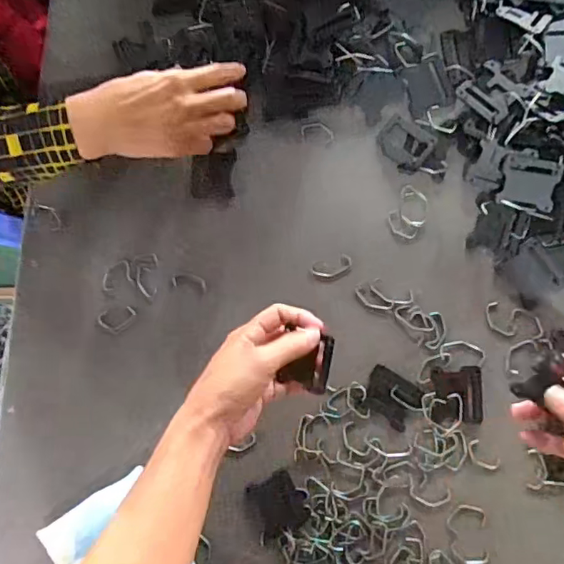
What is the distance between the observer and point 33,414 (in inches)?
20.87

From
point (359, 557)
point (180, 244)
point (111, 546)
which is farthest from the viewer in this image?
point (180, 244)

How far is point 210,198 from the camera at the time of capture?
52.0 cm

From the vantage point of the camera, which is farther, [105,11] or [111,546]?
[105,11]

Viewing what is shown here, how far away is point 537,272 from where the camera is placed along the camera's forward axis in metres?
0.471

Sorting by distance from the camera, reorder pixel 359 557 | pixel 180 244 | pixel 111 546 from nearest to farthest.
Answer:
pixel 111 546 → pixel 359 557 → pixel 180 244

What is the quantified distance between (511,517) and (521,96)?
14.71 inches

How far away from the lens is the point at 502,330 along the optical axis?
1.551ft

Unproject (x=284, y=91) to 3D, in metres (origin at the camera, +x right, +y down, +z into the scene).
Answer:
(0.002, -0.189, 0.516)

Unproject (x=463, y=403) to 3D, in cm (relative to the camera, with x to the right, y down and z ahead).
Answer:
(16.4, 10.9, 47.0)

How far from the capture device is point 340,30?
50.4 centimetres

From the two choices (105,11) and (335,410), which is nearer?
(335,410)

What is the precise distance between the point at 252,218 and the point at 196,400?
0.700 ft

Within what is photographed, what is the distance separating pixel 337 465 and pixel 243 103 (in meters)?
0.343

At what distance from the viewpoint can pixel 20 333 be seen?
0.540 metres

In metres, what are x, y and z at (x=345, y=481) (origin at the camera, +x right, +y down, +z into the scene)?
(0.058, 0.182, 0.477)

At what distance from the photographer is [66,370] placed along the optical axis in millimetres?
529

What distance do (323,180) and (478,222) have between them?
0.495 feet

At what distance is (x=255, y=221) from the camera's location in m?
0.516

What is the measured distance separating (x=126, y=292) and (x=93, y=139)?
0.156 metres

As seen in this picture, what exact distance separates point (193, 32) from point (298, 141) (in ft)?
0.534

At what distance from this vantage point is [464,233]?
484 millimetres
